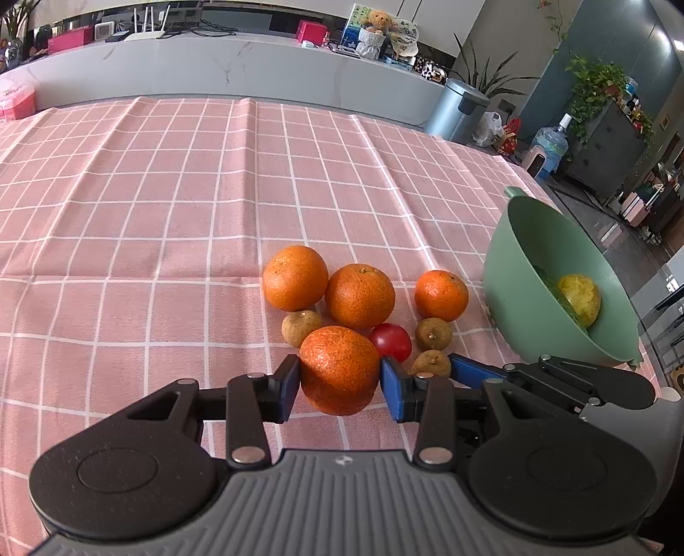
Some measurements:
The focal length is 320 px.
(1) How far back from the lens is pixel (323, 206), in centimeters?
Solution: 29.5
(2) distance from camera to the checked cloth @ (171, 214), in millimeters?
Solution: 234
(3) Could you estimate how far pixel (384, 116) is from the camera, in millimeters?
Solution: 1610
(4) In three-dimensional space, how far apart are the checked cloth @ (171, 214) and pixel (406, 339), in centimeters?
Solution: 21.0
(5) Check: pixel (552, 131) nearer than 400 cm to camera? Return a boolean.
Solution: True
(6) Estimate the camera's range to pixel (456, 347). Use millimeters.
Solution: 240
